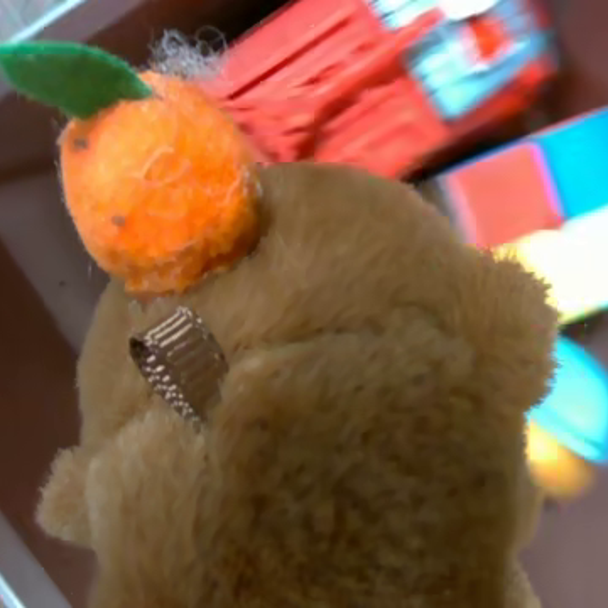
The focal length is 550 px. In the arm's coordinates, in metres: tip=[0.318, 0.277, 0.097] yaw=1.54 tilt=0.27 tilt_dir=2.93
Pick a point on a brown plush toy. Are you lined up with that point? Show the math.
Brown plush toy: at (333, 423)
Going straight down, the gripper lands at: (300, 408)
Offset right in the picture ≈ 0.002 m
Offset up in the picture ≈ 0.025 m, ignoring height (the point only appears below the landing spot because of the viewpoint)
Picture right, in the arm's axes = (cos(yaw), sin(yaw)) = (cos(1.54), sin(1.54)) = (0.031, 1.000)
Picture up, in the arm's axes = (-sin(yaw), cos(yaw)) = (-1.000, 0.031)
Move = offset right · picture right + offset up · picture up = 0.002 · (0.031, 1.000) + 0.025 · (-1.000, 0.031) = (-0.025, 0.003) m
Goal = tip + move = (0.318, 0.277) + (-0.025, 0.003) = (0.293, 0.280) m
Length of the move = √((-0.025)² + 0.003²) = 0.025 m
Lined up (within 0.02 m)? 0.025 ≥ 0.02, so no
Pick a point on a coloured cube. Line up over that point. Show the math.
Coloured cube: at (570, 203)
Going straight down, the gripper lands at: (300, 408)
Offset right in the picture ≈ 0.072 m
Offset up in the picture ≈ 0.052 m
Picture right, in the arm's axes = (cos(yaw), sin(yaw)) = (cos(1.54), sin(1.54)) = (0.031, 1.000)
Picture up, in the arm's axes = (-sin(yaw), cos(yaw)) = (-1.000, 0.031)
Move = offset right · picture right + offset up · picture up = 0.072 · (0.031, 1.000) + 0.052 · (-1.000, 0.031) = (-0.050, 0.074) m
Goal = tip + move = (0.318, 0.277) + (-0.050, 0.074) = (0.268, 0.351) m
Length of the move = √((-0.050)² + 0.074²) = 0.089 m
Lined up before moving (within 0.02 m)? 0.089 ≥ 0.02, so no
